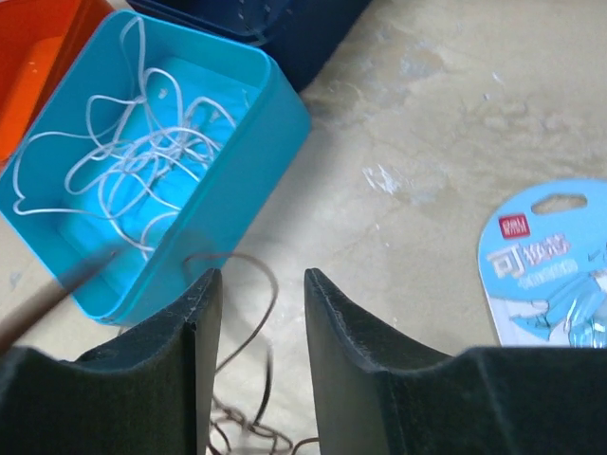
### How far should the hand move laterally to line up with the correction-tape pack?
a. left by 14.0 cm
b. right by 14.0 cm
b. right by 14.0 cm

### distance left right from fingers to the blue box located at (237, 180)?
Left by 1.5 cm

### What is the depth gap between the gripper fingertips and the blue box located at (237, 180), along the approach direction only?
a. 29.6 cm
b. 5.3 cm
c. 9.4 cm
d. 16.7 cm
c. 9.4 cm

